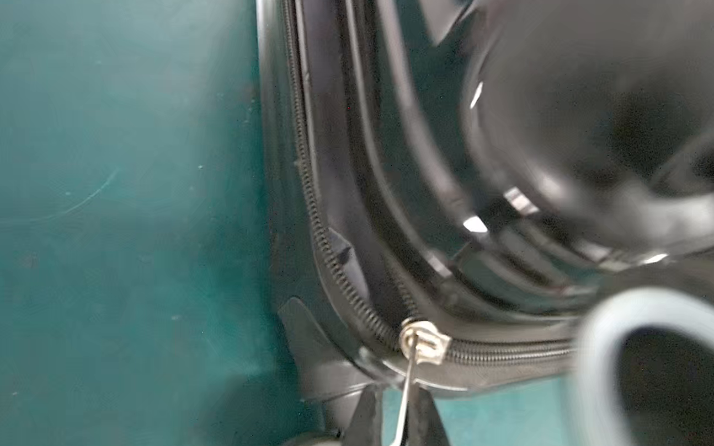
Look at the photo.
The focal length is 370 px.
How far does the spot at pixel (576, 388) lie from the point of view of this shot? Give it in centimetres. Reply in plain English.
The depth is 11.3 cm.
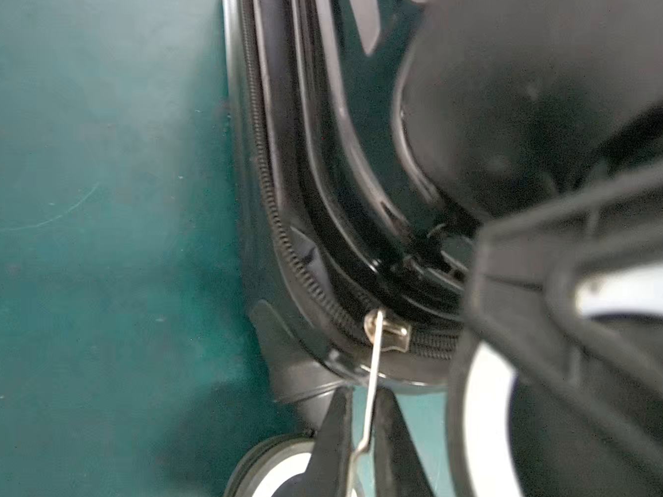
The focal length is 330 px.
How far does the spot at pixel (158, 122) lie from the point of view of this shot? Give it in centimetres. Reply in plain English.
The depth is 22.5 cm.
